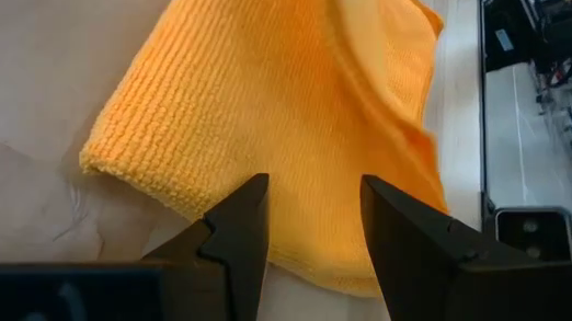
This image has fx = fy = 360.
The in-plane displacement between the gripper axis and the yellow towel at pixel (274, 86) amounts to 1.3 cm to the left and 2.6 cm up.
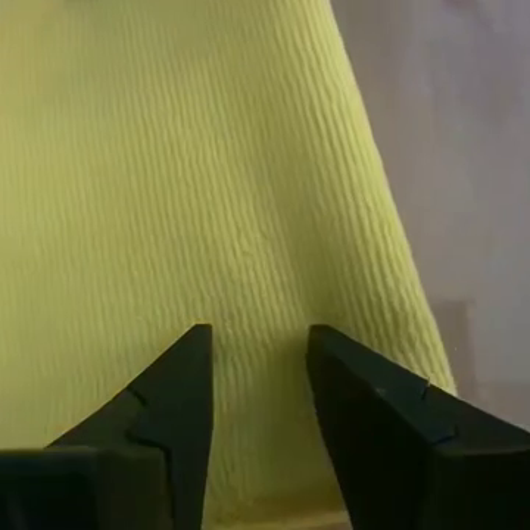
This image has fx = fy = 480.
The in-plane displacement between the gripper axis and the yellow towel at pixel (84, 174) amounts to 4.8 cm to the left and 3.4 cm up.
